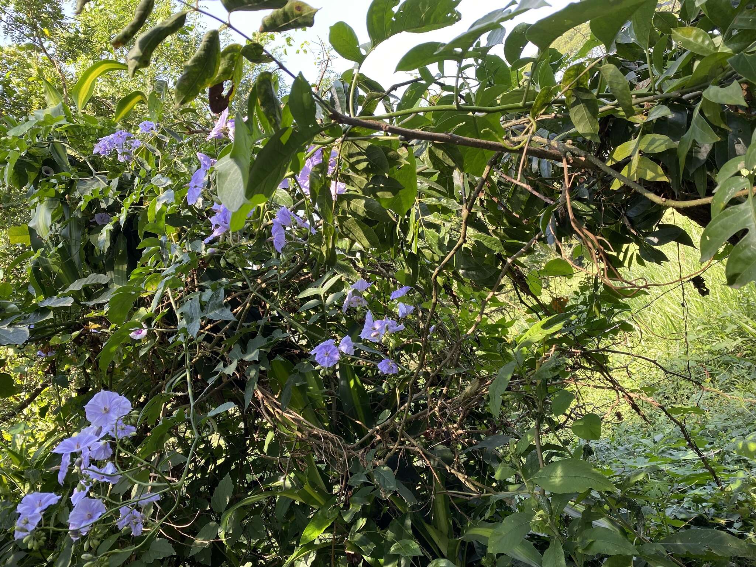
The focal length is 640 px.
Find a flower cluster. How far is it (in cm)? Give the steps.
Position in the image: (84, 455)
Edges: (33, 547), (124, 398)
Apparent span = √((124 - 33)² + (547 - 398)²) = 175 px
Actual span ≈ 29.9 cm
Depth = focal length · actual span / apparent span = 640 · 29.9 / 175 = 109.3 cm
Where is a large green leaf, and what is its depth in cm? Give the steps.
Position in the image: (571, 477)
Edges: (531, 476), (613, 484)
Apparent span = √((613 - 531)² + (484 - 476)²) = 82 px
Actual span ≈ 11.5 cm
Depth = focal length · actual span / apparent span = 640 · 11.5 / 82 = 89.8 cm
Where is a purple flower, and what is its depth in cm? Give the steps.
Position in the image: (106, 408)
Edges: (86, 415), (131, 402)
Apparent span = √((131 - 86)² + (415 - 402)²) = 47 px
Actual span ≈ 8.1 cm
Depth = focal length · actual span / apparent span = 640 · 8.1 / 47 = 110.3 cm
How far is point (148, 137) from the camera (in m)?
1.37
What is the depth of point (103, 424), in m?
1.09
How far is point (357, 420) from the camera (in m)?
1.25
